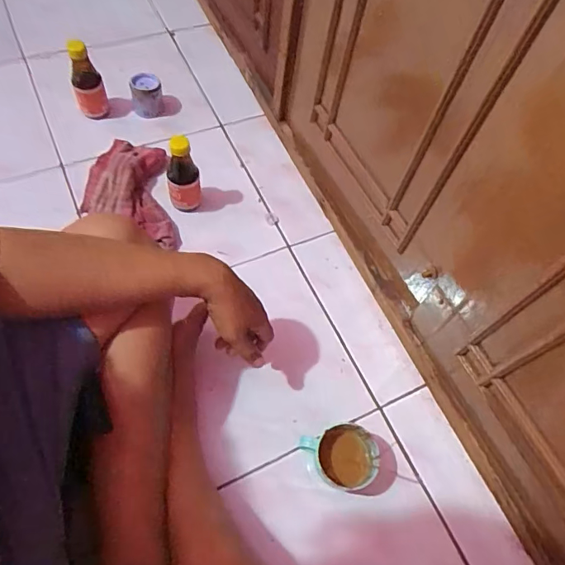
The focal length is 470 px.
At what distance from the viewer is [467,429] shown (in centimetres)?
66.1

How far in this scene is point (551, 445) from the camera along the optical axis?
1.720ft

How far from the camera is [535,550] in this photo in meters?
0.58

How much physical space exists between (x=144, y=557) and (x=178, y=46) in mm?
1207

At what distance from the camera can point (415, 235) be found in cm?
66.4

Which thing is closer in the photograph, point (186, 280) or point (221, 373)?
point (186, 280)

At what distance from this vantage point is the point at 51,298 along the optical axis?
467 millimetres

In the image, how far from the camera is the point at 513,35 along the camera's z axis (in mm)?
406

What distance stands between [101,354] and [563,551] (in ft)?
1.90

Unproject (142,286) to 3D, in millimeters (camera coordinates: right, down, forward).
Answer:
(-149, 4, 495)

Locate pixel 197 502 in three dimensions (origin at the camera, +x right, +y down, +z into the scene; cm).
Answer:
(-9.7, 24.9, 52.7)

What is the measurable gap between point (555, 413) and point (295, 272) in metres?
0.42

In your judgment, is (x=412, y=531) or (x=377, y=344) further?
(x=377, y=344)

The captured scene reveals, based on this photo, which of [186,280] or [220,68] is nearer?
[186,280]

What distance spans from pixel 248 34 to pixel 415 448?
3.041 feet

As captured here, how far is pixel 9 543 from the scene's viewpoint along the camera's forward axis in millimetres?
414

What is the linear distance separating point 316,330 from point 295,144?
0.38 m

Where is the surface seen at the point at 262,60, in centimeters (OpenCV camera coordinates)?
(-4.7, -51.5, 108.3)

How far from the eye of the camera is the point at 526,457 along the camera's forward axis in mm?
570

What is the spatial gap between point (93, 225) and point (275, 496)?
16.21 inches

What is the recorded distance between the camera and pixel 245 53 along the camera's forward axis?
3.639 feet

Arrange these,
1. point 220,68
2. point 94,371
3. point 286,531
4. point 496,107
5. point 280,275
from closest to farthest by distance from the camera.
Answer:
1. point 496,107
2. point 94,371
3. point 286,531
4. point 280,275
5. point 220,68

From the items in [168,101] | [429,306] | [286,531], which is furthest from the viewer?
[168,101]
